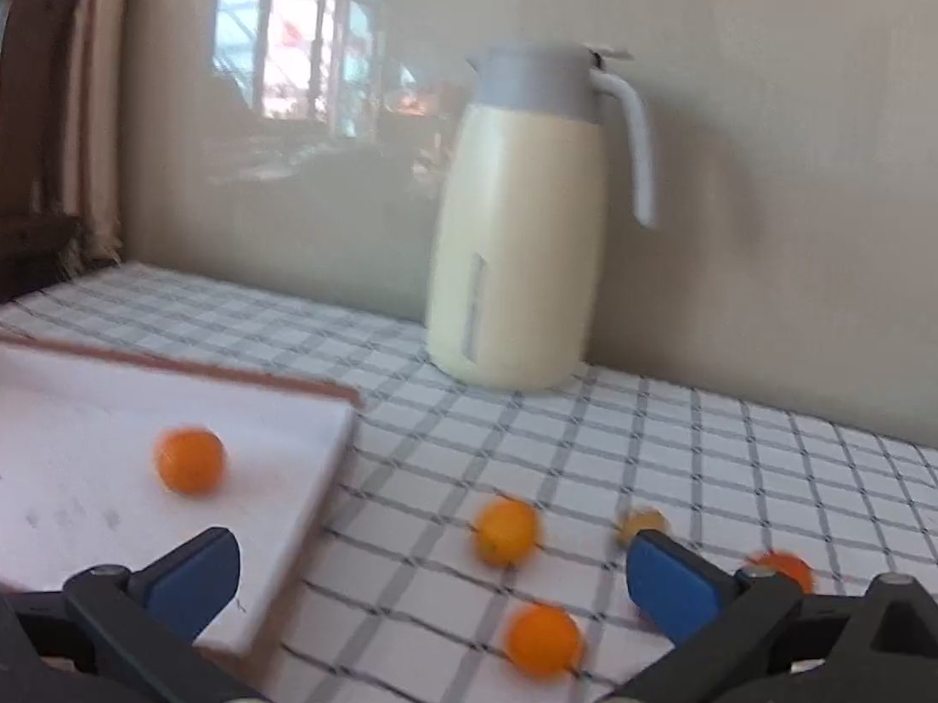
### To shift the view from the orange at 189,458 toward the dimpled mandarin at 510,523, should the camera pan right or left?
right

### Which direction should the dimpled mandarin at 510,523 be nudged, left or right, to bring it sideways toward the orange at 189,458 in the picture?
left

